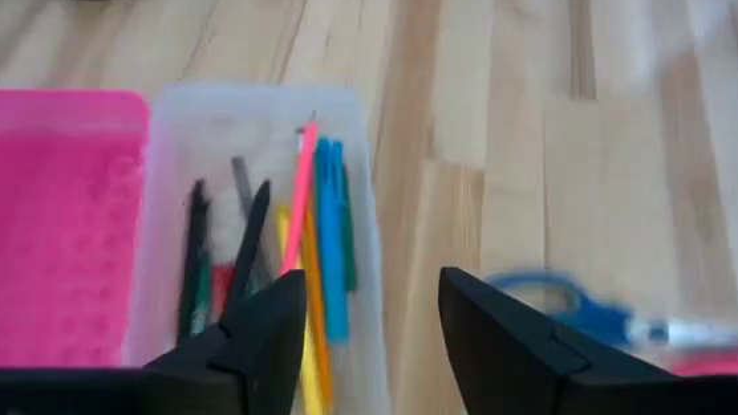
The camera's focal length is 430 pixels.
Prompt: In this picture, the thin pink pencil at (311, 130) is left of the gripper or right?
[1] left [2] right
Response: 1

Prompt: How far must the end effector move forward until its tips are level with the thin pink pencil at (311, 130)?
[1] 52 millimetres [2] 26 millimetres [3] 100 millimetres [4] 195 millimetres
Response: 4

